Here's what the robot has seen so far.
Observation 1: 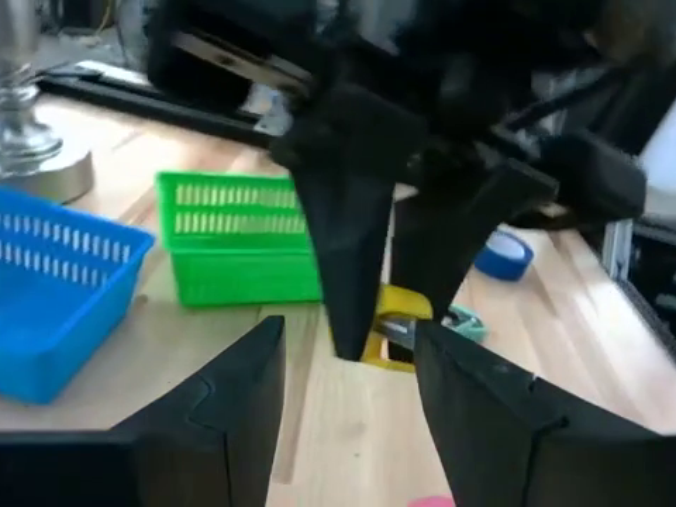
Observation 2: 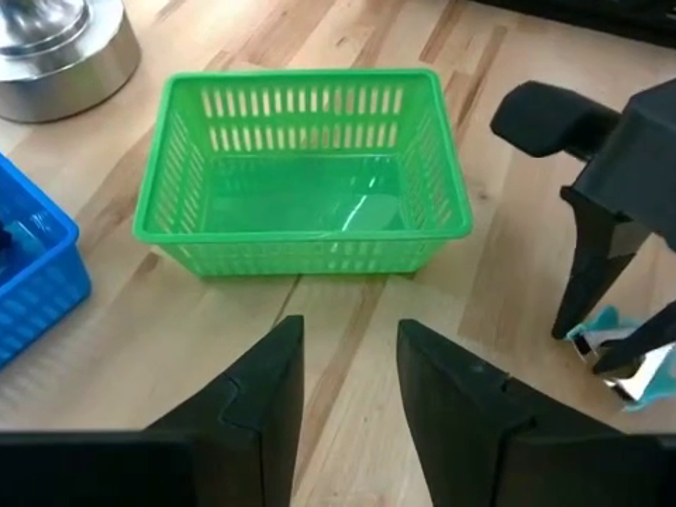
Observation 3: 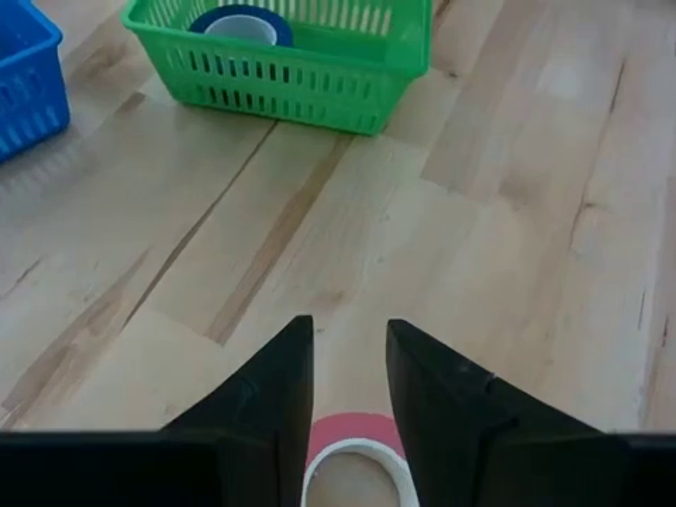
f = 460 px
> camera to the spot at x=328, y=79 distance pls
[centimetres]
Approximately 23 centimetres.
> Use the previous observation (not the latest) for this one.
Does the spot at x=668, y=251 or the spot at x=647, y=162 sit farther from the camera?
The spot at x=668, y=251 is the farther one.
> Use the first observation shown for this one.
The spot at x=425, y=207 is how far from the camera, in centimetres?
Estimated at 17 centimetres.
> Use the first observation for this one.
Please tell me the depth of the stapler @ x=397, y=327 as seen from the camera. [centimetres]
The camera is 14 centimetres from the stapler @ x=397, y=327.
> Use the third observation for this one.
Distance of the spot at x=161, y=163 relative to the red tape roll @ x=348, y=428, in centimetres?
Around 17 centimetres.
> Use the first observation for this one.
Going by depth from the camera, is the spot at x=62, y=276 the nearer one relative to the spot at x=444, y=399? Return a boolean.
false
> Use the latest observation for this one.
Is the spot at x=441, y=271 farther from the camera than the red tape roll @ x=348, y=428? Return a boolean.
true
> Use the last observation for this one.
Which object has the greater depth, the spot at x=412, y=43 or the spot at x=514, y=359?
The spot at x=412, y=43, it's more distant.
